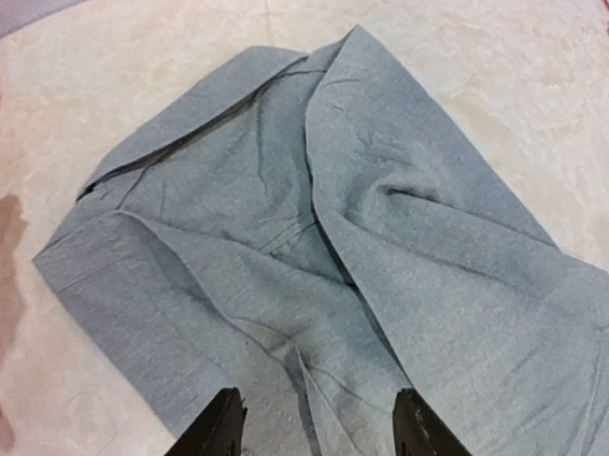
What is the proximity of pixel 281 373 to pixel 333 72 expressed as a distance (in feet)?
0.612

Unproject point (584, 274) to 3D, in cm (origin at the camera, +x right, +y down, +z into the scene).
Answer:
(18.8, 3.3, 19.5)

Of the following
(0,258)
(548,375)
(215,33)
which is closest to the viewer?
(548,375)

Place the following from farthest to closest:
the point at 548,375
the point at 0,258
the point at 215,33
1. the point at 215,33
2. the point at 0,258
3. the point at 548,375

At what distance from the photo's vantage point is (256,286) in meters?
0.207

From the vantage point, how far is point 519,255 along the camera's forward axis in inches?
7.54

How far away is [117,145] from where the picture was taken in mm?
222

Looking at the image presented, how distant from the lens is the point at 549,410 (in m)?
0.180

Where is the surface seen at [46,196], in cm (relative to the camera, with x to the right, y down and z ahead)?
(-18.3, -2.1, 21.6)

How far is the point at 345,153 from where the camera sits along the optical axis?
217 mm

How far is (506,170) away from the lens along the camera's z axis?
0.773ft

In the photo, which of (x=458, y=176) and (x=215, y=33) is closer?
(x=458, y=176)

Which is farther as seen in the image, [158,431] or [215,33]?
[215,33]

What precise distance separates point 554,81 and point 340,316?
284 millimetres

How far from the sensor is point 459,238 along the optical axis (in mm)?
201

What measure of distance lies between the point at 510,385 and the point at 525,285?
0.199ft

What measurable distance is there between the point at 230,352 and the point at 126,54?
0.772 feet

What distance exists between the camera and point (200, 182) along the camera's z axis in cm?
21.9

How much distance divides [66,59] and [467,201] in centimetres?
33.0

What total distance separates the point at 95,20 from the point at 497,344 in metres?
0.394

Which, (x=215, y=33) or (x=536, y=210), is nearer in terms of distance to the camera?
(x=536, y=210)

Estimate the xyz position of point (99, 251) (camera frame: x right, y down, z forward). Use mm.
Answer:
(-120, 14, 191)

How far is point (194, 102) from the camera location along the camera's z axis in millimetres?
224
